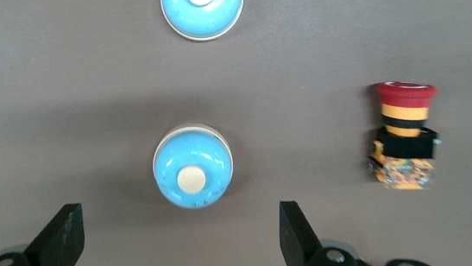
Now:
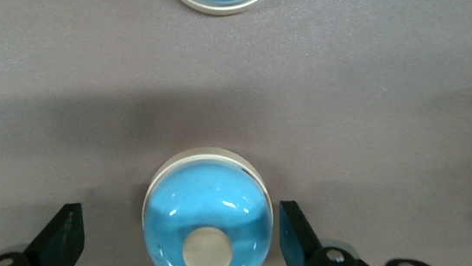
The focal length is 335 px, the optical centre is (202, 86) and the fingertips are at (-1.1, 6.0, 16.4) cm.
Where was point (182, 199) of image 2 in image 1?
[176, 152]
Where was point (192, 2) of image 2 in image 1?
[184, 35]
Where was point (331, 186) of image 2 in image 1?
[271, 148]
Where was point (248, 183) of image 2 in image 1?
[217, 144]
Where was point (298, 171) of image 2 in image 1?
[250, 139]
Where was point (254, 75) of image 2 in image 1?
[223, 78]
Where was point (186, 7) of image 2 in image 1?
[180, 36]
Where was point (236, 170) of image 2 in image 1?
[210, 136]
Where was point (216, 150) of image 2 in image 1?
[198, 125]
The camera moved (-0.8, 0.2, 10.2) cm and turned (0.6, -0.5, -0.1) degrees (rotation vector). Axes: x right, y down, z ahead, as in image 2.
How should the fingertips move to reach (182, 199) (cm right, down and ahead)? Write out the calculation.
Match in image 1: (176, 152)
Lens distortion: small
With the camera's turn undone = (176, 152) rotated by (-0.6, 0.5, 0.1) degrees = (179, 156)
Parallax in y = 156 − 199 = -43 px
Pixels from centre = 156 − 86 = 70 px
Depth = (focal length × move down − pixels from centre × move ahead) ÷ parallax = (335 × 0.2 − 70 × 10.2) ÷ (-43) = (67 − 714) ÷ (-43) = -647 ÷ (-43) = 15.0 cm
Right of the camera = (x − centre x) × depth ÷ focal length = (182 − 202) × 15.0 ÷ 335 = -0.9 cm
Down from the camera = (y − centre y) × depth ÷ focal length = (199 − 86) × 15.0 ÷ 335 = 5.1 cm
Offset = (right, down, depth) − fingertips = (-0.9, 5.1, 15.0) − (-1.1, 6.0, 16.4) = (0.2, -0.9, -1.4) cm
Between the fingers? maybe
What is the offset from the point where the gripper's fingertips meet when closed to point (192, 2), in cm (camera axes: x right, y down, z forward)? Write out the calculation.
Match in image 1: (184, 35)
Lens distortion: small
With the camera's turn undone = (184, 35) rotated by (-0.6, 0.5, 0.1) degrees = (187, 39)
Parallax in y = 39 − 2 = 37 px
Pixels from centre = 39 − 86 = -47 px
Depth = (focal length × move down − pixels from centre × move ahead) ÷ parallax = (335 × 0.2 − (-47) × 10.2) ÷ 37 = (67 − (-479.4)) ÷ 37 = 546.4 ÷ 37 = 14.8 cm
Right of the camera = (x − centre x) × depth ÷ focal length = (192 − 202) × 14.8 ÷ 335 = -0.4 cm
Down from the camera = (y − centre y) × depth ÷ focal length = (2 − 86) × 14.8 ÷ 335 = -3.7 cm
Offset = (right, down, depth) − fingertips = (-0.4, -3.7, 14.8) − (-1.1, 6.0, 16.4) = (0.7, -9.7, -1.6) cm
Between the fingers? no
